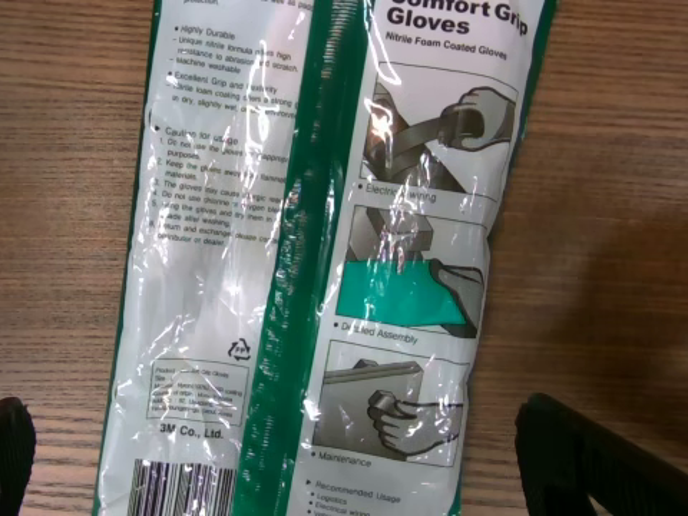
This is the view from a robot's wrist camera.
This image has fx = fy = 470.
Which way, left or right in the camera view, would the barcode need to slide to close the horizontal gap with the package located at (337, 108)?

Right

Does the package sit sideways between the barcode and the image's right edge?

Yes

If you convert top-origin pixel y to y-up coordinates using y' = height - y, which has the smaller y', the package or the barcode?

The barcode

